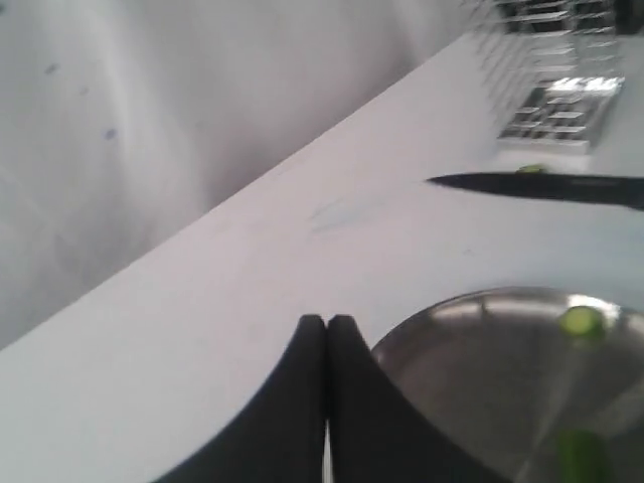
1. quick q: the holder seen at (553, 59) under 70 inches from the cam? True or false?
true
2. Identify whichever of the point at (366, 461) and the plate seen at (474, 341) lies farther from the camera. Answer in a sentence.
Checking the point at (366, 461) against the plate seen at (474, 341), the farther from the camera turns out to be the plate seen at (474, 341).
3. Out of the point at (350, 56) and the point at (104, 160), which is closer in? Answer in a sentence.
Checking the point at (350, 56) against the point at (104, 160), the one with less depth is the point at (104, 160).
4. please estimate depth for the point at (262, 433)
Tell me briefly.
The depth at the point at (262, 433) is 2.8 inches.
